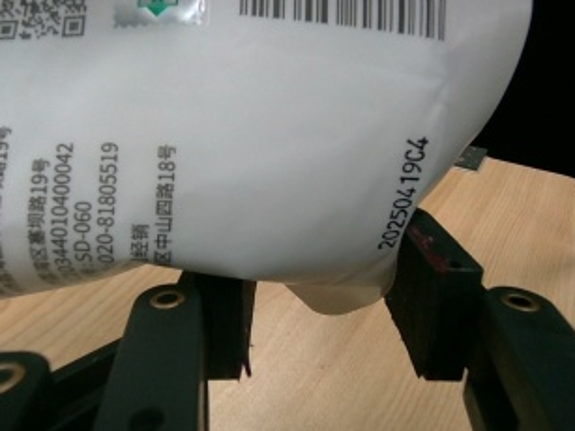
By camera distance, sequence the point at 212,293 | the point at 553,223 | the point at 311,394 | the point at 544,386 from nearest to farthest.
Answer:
the point at 544,386
the point at 212,293
the point at 311,394
the point at 553,223

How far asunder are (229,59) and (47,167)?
32 millimetres

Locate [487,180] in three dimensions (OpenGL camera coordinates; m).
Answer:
(0.162, 0.028, -0.331)

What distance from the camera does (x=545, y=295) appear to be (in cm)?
22.9

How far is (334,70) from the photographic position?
6.0 centimetres

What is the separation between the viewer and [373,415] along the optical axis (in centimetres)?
17.1

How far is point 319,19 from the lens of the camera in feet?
0.20

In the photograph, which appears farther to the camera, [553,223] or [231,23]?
[553,223]

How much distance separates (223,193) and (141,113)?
18 mm

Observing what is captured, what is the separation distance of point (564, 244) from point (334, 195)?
10.46 inches

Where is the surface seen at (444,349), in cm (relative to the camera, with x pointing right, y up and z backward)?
(2.9, -2.5, -7.6)

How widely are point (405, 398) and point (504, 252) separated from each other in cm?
13.1

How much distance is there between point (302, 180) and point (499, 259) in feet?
0.77

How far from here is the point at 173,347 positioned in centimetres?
5.6

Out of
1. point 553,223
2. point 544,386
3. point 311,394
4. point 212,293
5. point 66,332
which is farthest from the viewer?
point 553,223

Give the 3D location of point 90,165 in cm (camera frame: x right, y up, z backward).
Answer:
(-3.0, 0.8, -6.1)

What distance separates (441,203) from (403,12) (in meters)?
0.27

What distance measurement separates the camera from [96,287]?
229 millimetres

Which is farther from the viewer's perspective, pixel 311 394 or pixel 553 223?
pixel 553 223

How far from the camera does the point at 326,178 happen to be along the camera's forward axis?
0.203ft

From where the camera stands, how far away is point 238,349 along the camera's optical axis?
0.248ft

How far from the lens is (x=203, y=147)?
0.198ft

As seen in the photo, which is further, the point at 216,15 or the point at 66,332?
the point at 66,332
